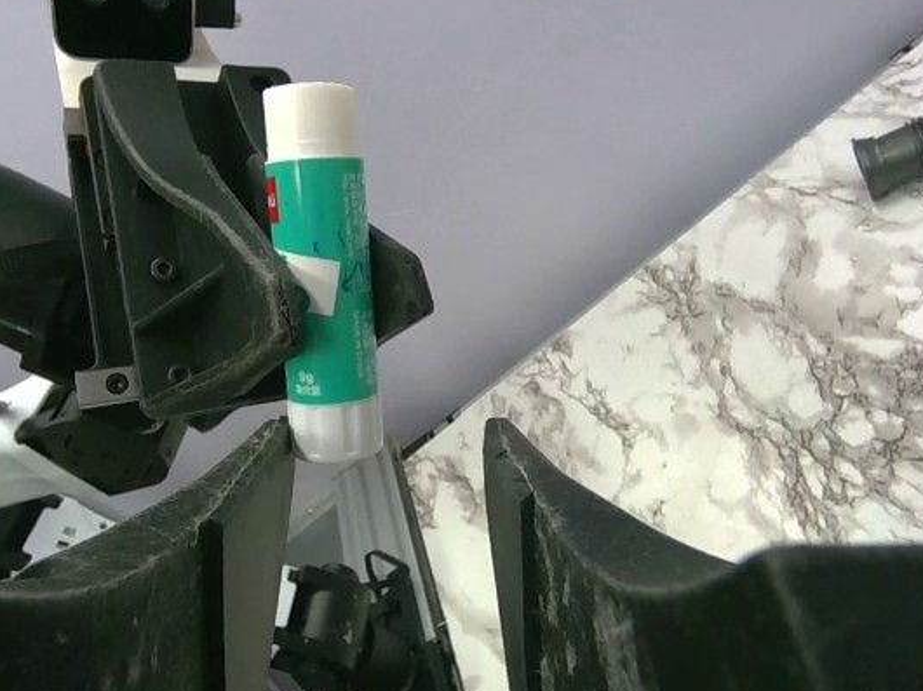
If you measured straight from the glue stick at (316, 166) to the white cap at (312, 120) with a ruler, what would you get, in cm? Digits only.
0.8
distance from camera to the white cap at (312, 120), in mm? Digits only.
125
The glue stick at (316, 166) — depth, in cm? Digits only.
12.6
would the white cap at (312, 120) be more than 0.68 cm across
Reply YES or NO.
YES.
